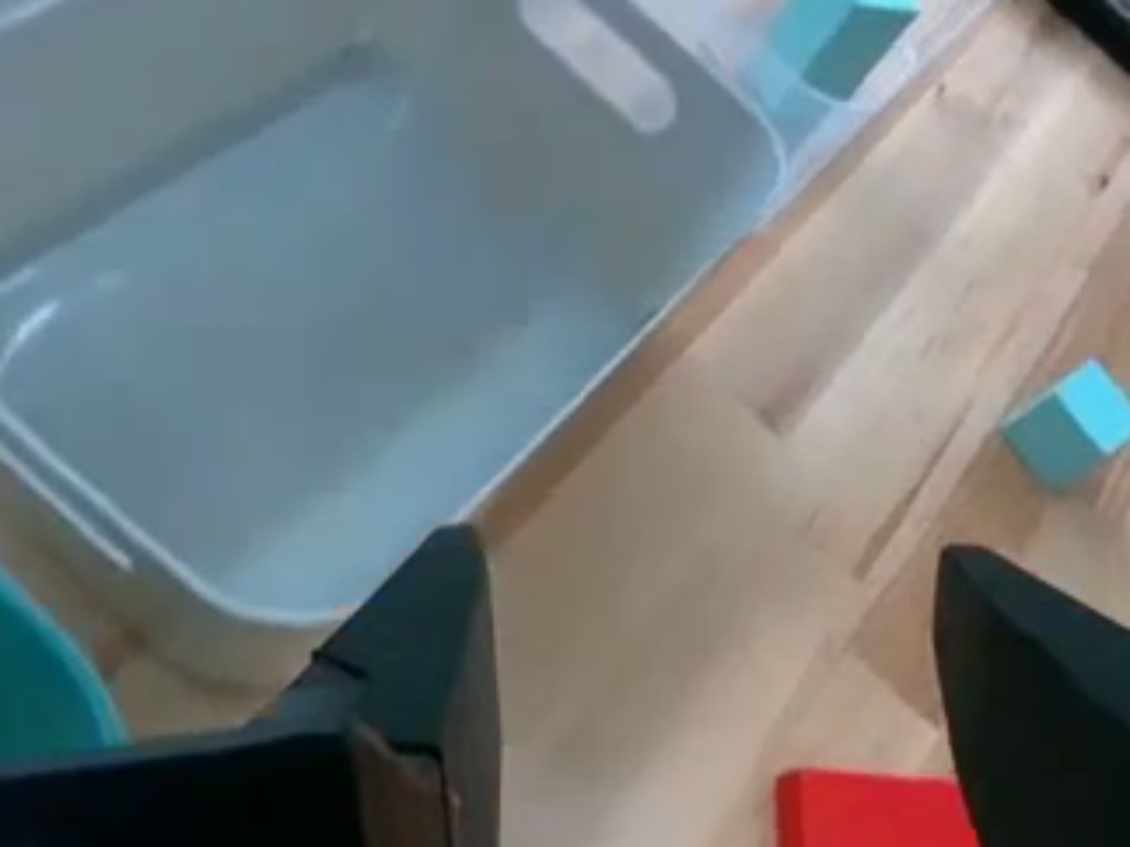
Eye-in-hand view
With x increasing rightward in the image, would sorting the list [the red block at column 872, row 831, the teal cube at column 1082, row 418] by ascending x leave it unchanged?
yes
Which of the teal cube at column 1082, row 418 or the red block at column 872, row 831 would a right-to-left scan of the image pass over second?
the red block
